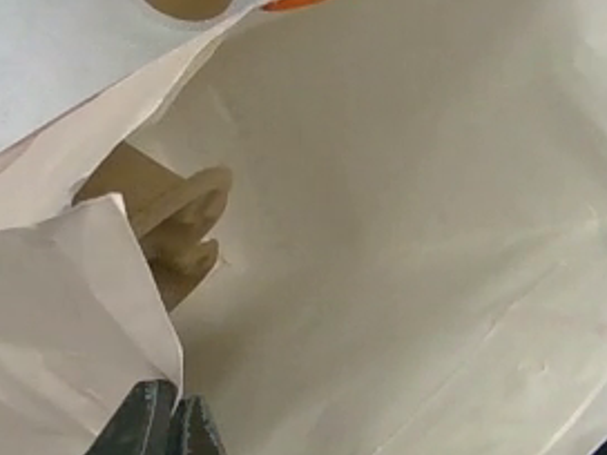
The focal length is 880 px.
> Report the depth value at the spot at pixel (135,63). (Unit: centimeters)
51.7
> Say which is nearer to the lens: the spot at pixel (1,313) or the spot at pixel (594,186).
spot at pixel (1,313)
> Which is more close to camera, the spot at pixel (514,114) or the spot at pixel (54,311)?
spot at pixel (54,311)
> Give me the direct distance from the spot at pixel (594,186) to the spot at pixel (514,114). (Unit: centimeters)
3.3
> the depth at the spot at pixel (47,344) (centimeters)?
16.3
> What is the depth value of the spot at pixel (88,322) (centimeters)?
15.1
